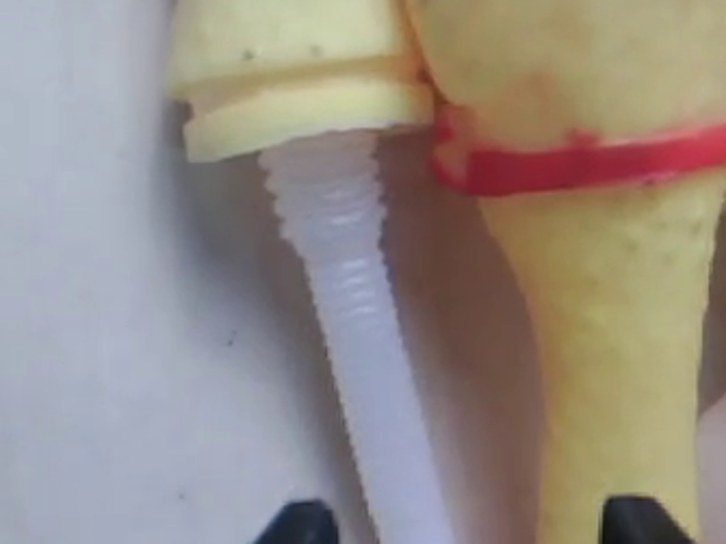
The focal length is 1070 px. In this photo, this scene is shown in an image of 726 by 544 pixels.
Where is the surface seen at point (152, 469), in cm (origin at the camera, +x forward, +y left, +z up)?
(17.4, 3.3, -3.1)

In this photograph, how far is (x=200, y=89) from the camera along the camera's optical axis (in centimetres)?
15.4

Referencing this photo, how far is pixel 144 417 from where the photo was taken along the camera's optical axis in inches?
6.82

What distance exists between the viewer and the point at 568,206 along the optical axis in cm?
15.2

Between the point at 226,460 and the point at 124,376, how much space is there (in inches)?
0.88

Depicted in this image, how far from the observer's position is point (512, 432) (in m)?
0.21

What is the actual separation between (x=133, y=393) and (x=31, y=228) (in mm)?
29

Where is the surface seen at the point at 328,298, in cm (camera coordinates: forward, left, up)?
(16.7, 0.5, -0.4)

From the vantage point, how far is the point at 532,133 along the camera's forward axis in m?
0.15

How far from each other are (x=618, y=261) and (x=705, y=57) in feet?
0.10

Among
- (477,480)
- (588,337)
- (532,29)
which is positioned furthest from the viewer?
(477,480)

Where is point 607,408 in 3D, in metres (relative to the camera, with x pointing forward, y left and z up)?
(0.161, -0.038, -0.021)

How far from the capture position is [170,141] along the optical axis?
0.585 feet

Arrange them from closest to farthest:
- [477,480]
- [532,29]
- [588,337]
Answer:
[532,29] → [588,337] → [477,480]

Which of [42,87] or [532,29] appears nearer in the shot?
[532,29]

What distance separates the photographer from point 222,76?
0.492ft

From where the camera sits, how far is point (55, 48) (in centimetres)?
17.0

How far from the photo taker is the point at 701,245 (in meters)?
0.16

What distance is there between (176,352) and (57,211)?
0.03m

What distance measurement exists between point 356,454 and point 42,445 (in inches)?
1.92

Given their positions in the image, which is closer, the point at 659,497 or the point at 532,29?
the point at 532,29

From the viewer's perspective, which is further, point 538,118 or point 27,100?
point 27,100

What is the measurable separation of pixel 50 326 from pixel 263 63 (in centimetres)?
5.3
